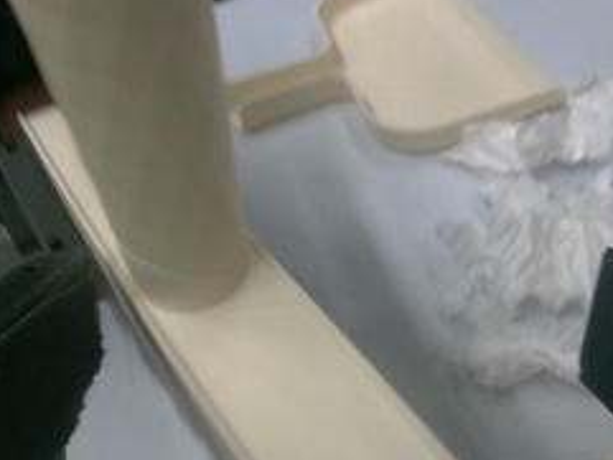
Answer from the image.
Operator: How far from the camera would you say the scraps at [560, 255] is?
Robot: ~24.5 cm.
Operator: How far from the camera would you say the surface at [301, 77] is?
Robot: ~35.5 cm.
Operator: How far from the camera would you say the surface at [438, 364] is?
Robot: ~22.9 cm.
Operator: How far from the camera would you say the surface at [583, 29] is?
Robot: ~33.8 cm.
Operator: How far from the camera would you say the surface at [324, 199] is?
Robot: ~30.2 cm.
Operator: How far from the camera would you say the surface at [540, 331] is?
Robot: ~22.7 cm.
